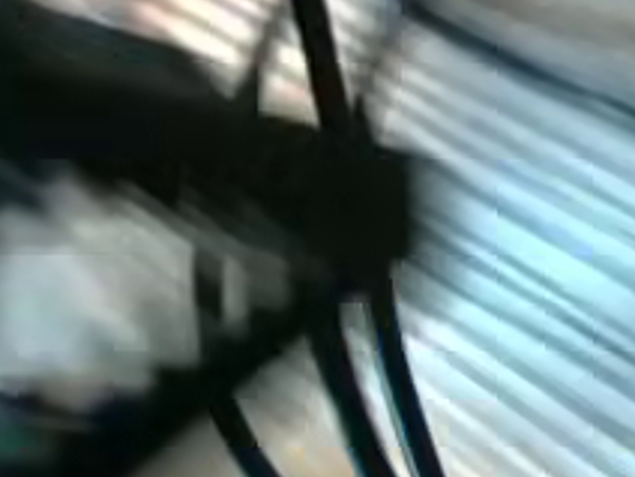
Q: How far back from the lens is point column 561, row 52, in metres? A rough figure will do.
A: 0.14 metres
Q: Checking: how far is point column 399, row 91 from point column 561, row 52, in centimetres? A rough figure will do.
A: 4 centimetres
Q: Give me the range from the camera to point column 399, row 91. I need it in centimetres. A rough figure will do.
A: 18 centimetres
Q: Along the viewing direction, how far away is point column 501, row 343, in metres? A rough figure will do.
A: 0.17 metres
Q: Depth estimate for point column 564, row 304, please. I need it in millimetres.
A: 154 millimetres
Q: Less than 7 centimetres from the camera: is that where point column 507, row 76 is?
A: No
